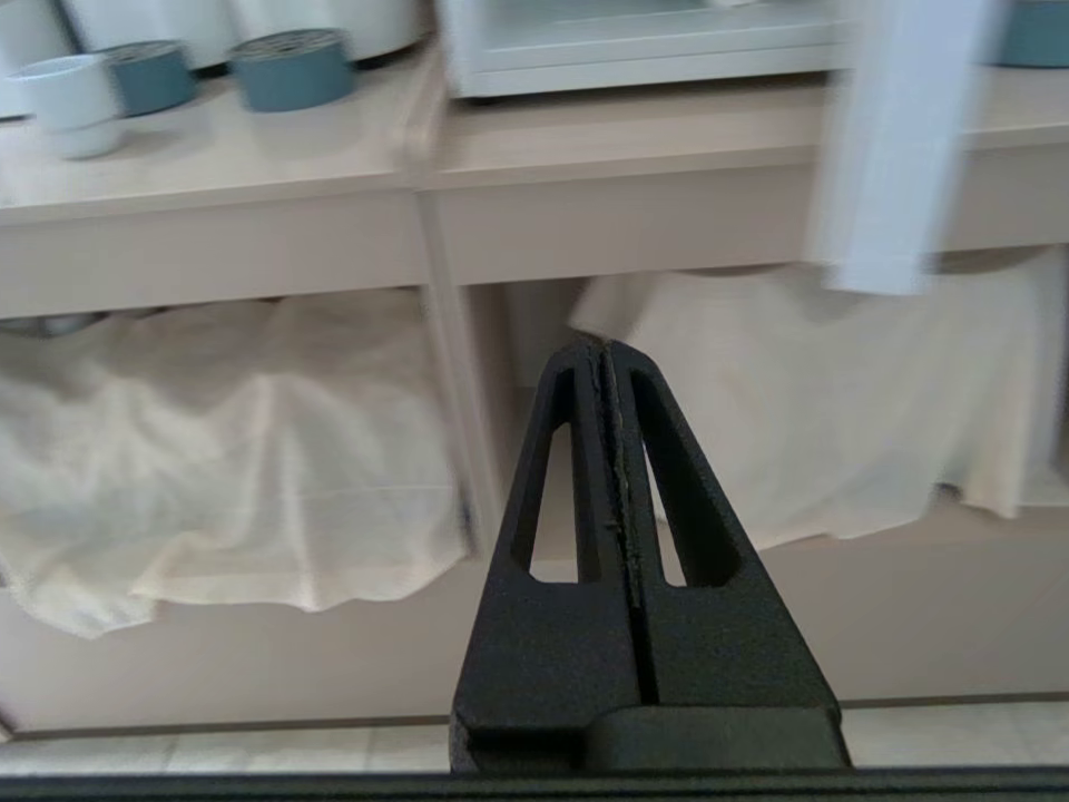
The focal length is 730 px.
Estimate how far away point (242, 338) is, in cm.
93.1
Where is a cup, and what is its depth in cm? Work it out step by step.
Location: (68, 85)
Endpoints: (37, 121), (116, 90)
Size in the image = √((116 − 37)² + (121 − 90)²) = 85 px
Physical size ≈ 7.0 cm
Depth = focal length × physical size / size in the image = 730 × 7.0 / 85 = 60.1 cm
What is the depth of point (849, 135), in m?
0.31
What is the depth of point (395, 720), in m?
1.12
